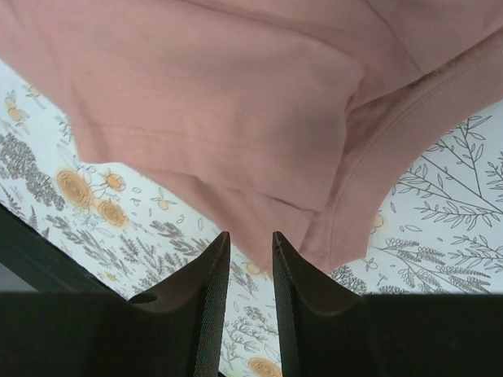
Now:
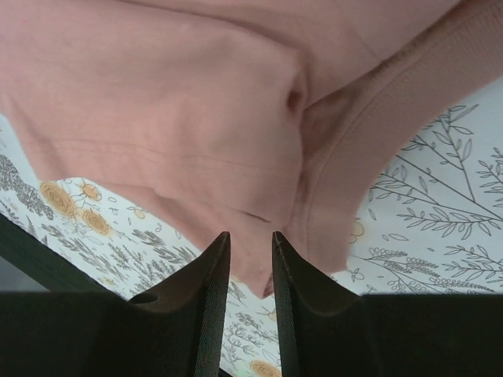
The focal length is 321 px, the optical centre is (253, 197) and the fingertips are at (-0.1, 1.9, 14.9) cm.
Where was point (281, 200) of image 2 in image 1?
[317, 190]
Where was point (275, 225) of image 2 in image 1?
[305, 214]
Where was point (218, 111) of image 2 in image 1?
[274, 108]
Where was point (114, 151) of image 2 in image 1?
[162, 138]
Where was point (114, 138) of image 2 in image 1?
[165, 126]
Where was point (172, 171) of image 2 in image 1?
[218, 159]
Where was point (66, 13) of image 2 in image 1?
[155, 11]
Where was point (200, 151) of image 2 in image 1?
[249, 143]
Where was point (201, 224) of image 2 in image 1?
[231, 213]
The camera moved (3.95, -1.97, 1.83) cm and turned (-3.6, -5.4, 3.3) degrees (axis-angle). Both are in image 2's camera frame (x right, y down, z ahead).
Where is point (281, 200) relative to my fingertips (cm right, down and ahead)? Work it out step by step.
Same point in image 1: (317, 190)
Lens distortion: small
With the camera's turn undone = (317, 190) rotated by (3.6, 5.4, -3.3) degrees = (348, 165)
Shift in x = 348 - 281 = 67 px
Pixels from centre = 348 - 253 = 95 px
Depth = (focal length * move right - pixels from centre * move ahead) / shift = (321 * 3.95 - 95 * 1.83) / 67 = (1267.95 - 173.85) / 67 = 1094.1 / 67 = 16.3 cm
Right of the camera = (x - centre x) * depth / focal length = (281 - 253) * 16.3 / 321 = 1.4 cm
Down from the camera = (y - centre y) * depth / focal length = (200 - 197) * 16.3 / 321 = 0.2 cm
From the fingertips = (right, down, depth) - fingertips = (1.4, 0.2, 16.3) - (-0.1, 1.9, 14.9) = (1.5, -1.7, 1.4) cm
Between the fingers? no
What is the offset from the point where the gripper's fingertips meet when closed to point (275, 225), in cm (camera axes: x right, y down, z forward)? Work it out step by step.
Same point in image 1: (305, 214)
Lens distortion: small
With the camera's turn undone = (305, 214) rotated by (3.6, 5.4, -3.3) degrees = (337, 190)
Shift in x = 337 - 275 = 62 px
Pixels from centre = 337 - 253 = 84 px
Depth = (focal length * move right - pixels from centre * move ahead) / shift = (321 * 3.95 - 84 * 1.83) / 62 = (1267.95 - 153.72) / 62 = 1114.23 / 62 = 18.0 cm
Right of the camera = (x - centre x) * depth / focal length = (275 - 253) * 18.0 / 321 = 1.2 cm
Down from the camera = (y - centre y) * depth / focal length = (225 - 197) * 18.0 / 321 = 1.6 cm
From the fingertips = (right, down, depth) - fingertips = (1.2, 1.6, 18.0) - (-0.1, 1.9, 14.9) = (1.3, -0.3, 3.1) cm
Between the fingers? no
